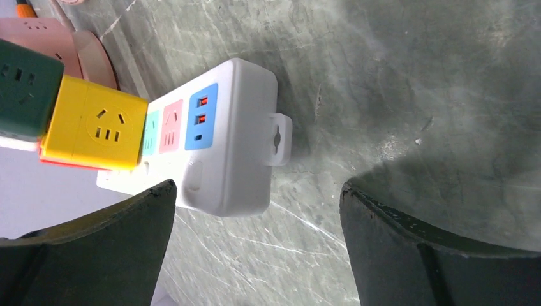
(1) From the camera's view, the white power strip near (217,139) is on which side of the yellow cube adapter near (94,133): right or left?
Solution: right
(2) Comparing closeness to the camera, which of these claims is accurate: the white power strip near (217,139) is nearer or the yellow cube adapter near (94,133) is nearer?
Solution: the white power strip is nearer
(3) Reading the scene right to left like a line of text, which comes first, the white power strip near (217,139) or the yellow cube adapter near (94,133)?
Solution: the white power strip
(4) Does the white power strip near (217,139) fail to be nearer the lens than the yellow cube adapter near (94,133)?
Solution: no
